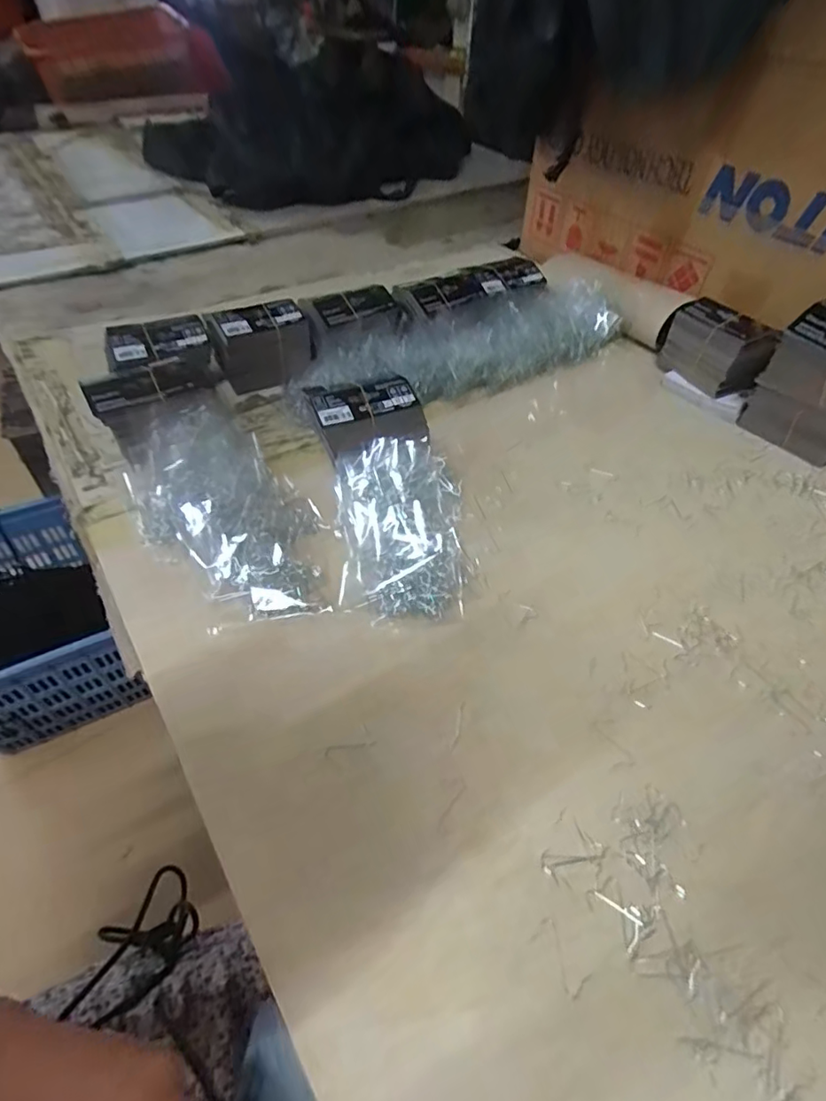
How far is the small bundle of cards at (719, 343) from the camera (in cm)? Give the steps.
Edges: (667, 326), (764, 371)
Actual size ~ 12.8 cm
Size in pixels = sqrt((764 - 667)**2 + (371 - 326)**2) = 107 px
Focal length ~ 560 px
Depth = focal length * actual size / size in pixels = 560 * 12.8 / 107 = 67.0 cm
